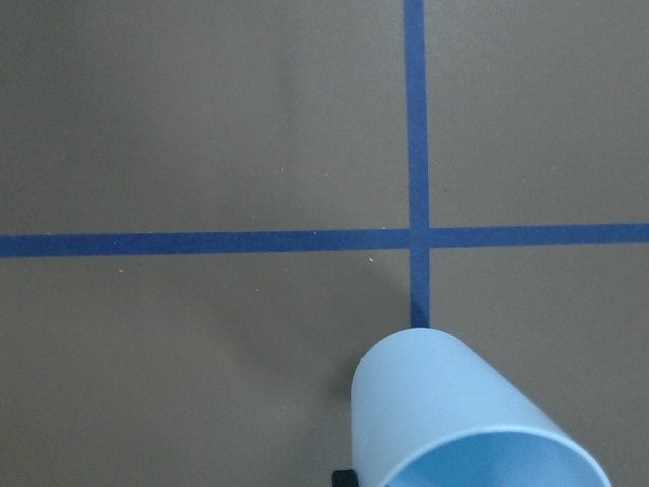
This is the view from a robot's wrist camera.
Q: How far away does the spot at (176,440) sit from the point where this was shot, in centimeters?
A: I'd say 22.3 cm.
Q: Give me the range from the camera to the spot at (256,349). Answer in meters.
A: Looks like 0.224 m.
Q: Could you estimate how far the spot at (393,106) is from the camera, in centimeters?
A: Maybe 22.5 cm.
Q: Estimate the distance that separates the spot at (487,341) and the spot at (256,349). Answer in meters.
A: Around 0.116 m.
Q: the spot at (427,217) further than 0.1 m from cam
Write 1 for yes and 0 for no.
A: 1
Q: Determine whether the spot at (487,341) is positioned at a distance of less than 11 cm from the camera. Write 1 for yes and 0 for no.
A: 0
